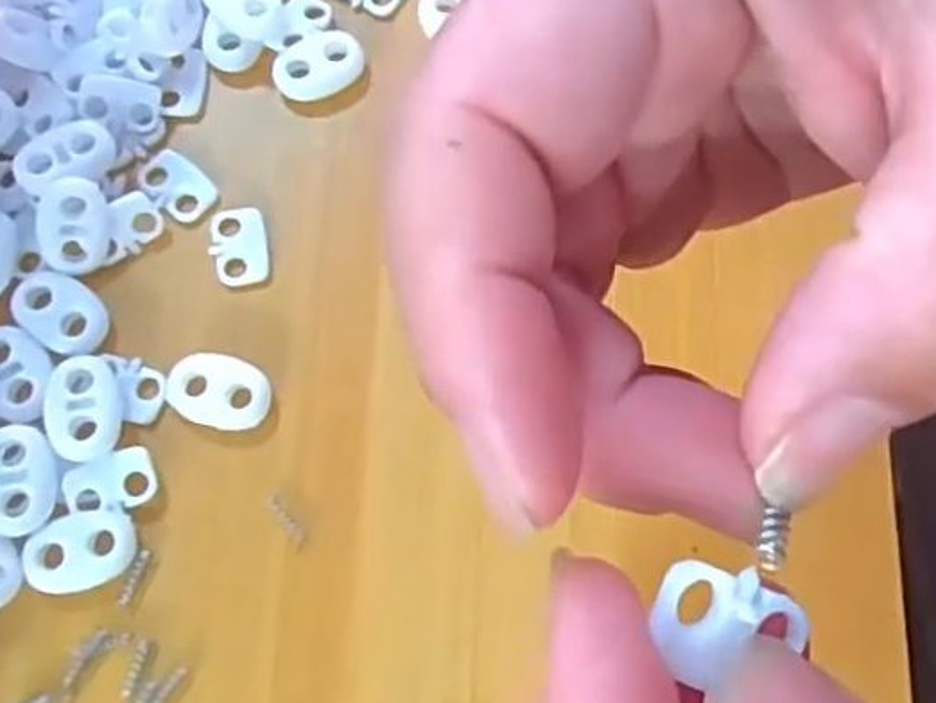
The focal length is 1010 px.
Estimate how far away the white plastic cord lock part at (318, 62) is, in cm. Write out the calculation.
Edges: (272, 67), (365, 67)
True span: about 2.3 cm
Apparent span = 365 - 272 = 93 px
Distance from the camera = focal length * true span / apparent span = 1010 * 2.3 / 93 = 25.0 cm
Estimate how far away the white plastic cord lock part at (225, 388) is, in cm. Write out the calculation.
Edges: (165, 394), (272, 394)
True span: about 2.4 cm
Apparent span = 272 - 165 = 107 px
Distance from the camera = focal length * true span / apparent span = 1010 * 2.4 / 107 = 22.7 cm
